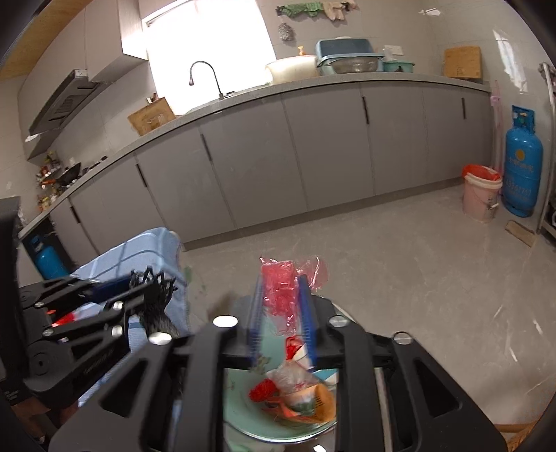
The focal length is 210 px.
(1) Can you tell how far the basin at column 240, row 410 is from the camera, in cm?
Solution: 23 centimetres
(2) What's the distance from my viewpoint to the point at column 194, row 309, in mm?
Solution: 485 millimetres
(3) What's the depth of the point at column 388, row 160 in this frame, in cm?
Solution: 104 centimetres
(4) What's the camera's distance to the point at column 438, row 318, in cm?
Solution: 53 centimetres
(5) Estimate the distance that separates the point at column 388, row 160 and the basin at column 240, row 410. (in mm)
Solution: 1233 millimetres
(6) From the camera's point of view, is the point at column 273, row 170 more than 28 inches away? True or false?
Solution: true
